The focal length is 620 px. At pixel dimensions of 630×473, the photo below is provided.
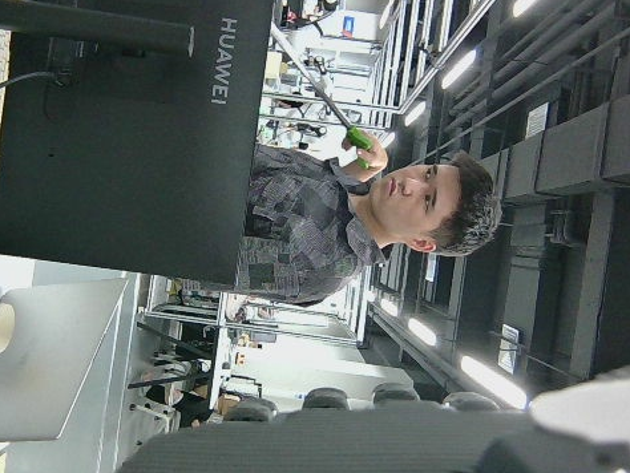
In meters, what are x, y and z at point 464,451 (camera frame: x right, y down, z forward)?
(0.023, 0.034, 0.098)

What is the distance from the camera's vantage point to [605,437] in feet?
0.274

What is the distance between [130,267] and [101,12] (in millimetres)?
302

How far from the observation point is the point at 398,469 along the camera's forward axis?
9.3 centimetres

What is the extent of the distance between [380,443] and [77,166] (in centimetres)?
72.7

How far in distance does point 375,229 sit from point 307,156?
0.230 m

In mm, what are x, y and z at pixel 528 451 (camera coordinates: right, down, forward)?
(28, 28, 81)

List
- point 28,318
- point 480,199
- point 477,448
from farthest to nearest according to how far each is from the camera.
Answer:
point 480,199 → point 28,318 → point 477,448

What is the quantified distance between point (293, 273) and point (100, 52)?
1.838ft

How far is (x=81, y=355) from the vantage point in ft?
2.794

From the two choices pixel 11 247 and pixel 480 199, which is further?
pixel 480 199

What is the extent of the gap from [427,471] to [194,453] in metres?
0.037

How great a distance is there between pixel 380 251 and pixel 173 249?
1.788 ft

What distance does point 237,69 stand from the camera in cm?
74.8

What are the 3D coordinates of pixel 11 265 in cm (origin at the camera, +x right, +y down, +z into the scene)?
(-48.4, 4.5, 95.3)

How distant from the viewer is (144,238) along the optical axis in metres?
0.753

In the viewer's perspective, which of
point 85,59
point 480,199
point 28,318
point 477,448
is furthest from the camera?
point 480,199

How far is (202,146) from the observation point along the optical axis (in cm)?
74.7

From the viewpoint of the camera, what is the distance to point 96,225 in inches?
29.63

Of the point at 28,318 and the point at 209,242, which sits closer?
the point at 209,242

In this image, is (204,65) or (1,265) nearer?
(204,65)

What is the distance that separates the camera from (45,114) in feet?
2.460

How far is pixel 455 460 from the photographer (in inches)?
3.75
